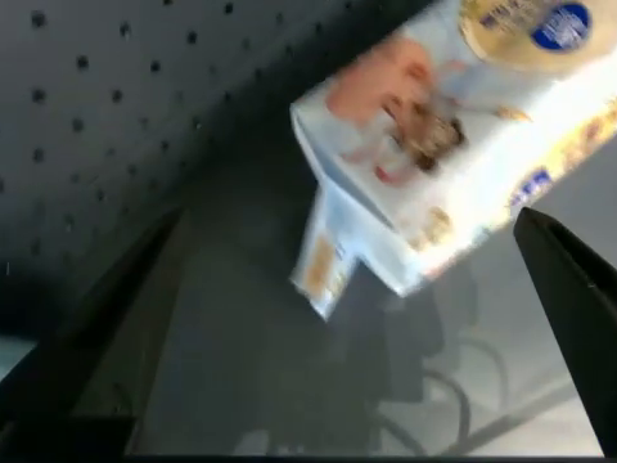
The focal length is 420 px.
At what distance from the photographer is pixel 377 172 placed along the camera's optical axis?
0.16 metres

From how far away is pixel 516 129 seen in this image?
6.01 inches

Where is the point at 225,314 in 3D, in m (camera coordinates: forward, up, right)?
(0.272, -0.053, -0.053)

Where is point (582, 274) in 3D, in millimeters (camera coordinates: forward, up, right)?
(96, -10, 64)

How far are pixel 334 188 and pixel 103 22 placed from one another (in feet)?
0.48

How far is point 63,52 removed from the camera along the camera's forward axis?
0.21m

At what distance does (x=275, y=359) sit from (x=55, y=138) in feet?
0.57

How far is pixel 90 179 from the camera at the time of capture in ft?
0.88

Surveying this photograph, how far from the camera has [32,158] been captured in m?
0.24

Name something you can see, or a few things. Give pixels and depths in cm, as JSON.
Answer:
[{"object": "pack", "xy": [467, 116], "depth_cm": 15.9}]

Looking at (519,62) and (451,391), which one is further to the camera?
(451,391)

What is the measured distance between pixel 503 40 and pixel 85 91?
0.675 feet

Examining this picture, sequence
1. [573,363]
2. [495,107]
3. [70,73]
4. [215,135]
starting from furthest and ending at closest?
[215,135] > [70,73] > [495,107] > [573,363]

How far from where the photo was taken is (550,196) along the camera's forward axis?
0.790 ft

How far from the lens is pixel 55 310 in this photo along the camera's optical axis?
309 mm

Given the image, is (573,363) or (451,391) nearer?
(573,363)

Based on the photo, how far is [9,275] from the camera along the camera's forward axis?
0.28 meters

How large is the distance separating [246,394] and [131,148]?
16.6 cm
